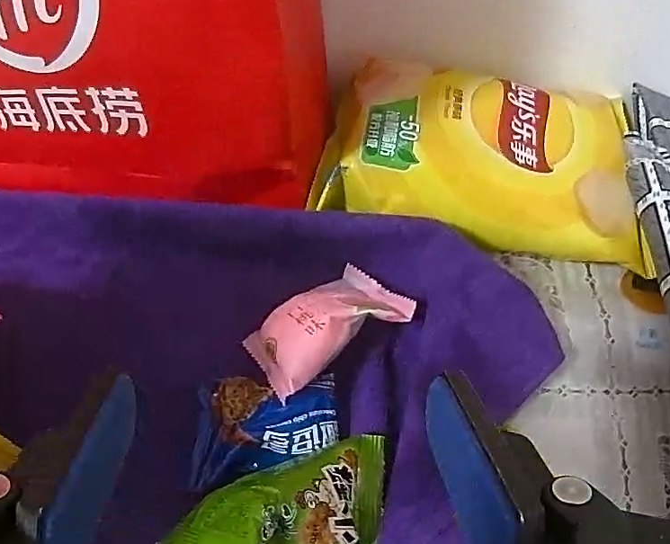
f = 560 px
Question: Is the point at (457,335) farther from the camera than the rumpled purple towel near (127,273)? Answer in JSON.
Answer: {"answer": false}

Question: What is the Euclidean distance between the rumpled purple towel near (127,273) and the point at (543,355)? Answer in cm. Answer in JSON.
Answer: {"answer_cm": 20.7}

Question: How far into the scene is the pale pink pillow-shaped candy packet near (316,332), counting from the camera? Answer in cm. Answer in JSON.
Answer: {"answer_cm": 21.9}

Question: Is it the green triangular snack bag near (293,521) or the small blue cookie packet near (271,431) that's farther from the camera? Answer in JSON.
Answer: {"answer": "small blue cookie packet"}

